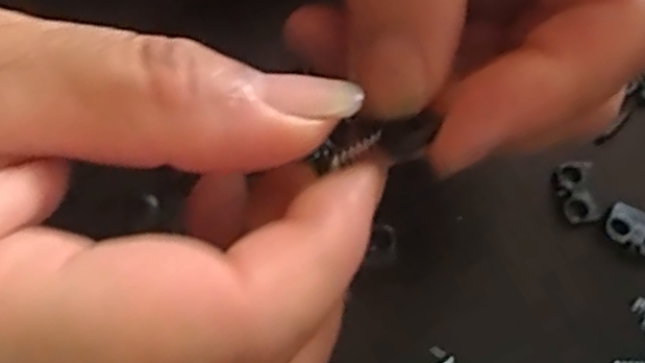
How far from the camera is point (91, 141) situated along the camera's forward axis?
0.377 ft

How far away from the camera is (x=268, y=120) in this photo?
0.119 metres

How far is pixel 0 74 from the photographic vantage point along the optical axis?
0.112m

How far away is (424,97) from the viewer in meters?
0.136

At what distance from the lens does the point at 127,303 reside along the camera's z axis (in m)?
0.097

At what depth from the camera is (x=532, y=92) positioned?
4.81 inches

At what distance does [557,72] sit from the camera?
12.2 centimetres

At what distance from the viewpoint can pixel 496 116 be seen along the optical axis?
0.123 metres
